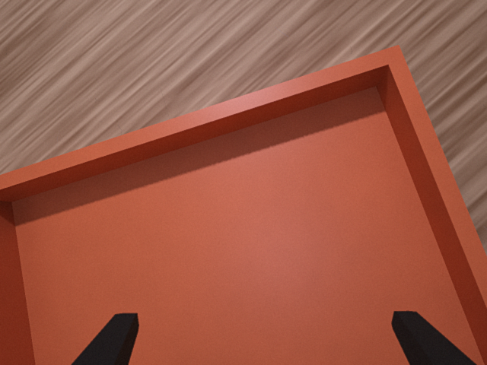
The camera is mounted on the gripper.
Q1. What's the range from the camera to the tray at (249, 231)? Round it. Tell me briefly.
A1. Depth: 0.17 m.

Q2. distance camera the surface at (372, 61)
Round it. Tell me briefly.
A2. 0.16 m from the camera.

Q3. Order the surface at (460, 221) and the surface at (221, 360) by distance to the camera: which is closest? Tell me briefly.
A3. That would be the surface at (460, 221).

Q4. In three-dimensional space, how far apart are the tray at (249, 231) and the surface at (221, 360)? Round it. Tell me briefly.
A4. My estimate is 0.06 m.

Q5. distance camera the surface at (375, 306)
Round it. Tell me briefly.
A5. Approximately 0.16 m.

Q6. When you look at this picture and think about how far things are from the camera, which would you say is nearer, the surface at (253, 60) or the surface at (310, 337)? Tell me briefly.
A6. The closer one is the surface at (310, 337).

Q7. Let me know the depth of the surface at (365, 101). Round it. Tell me briefly.
A7. About 0.18 m.

